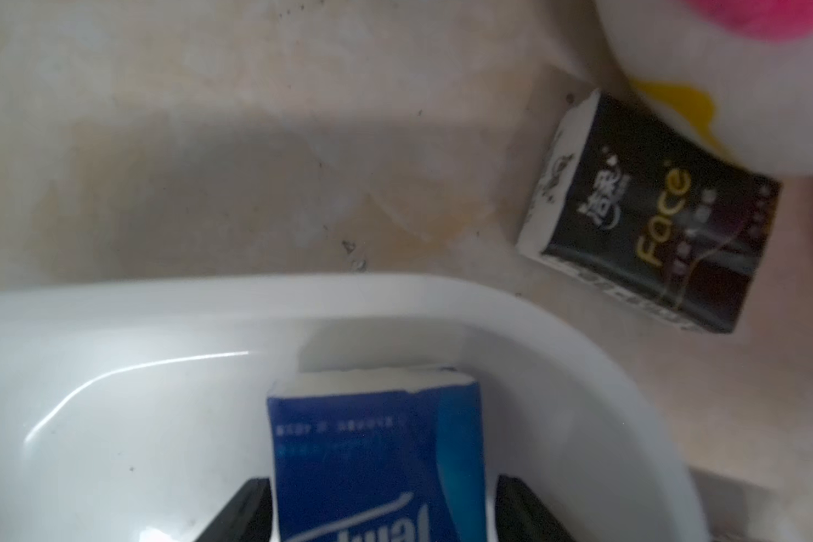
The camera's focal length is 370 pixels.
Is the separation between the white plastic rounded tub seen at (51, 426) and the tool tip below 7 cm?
Nope

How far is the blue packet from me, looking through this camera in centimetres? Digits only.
7.8

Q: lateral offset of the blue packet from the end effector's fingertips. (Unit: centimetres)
0.4 right

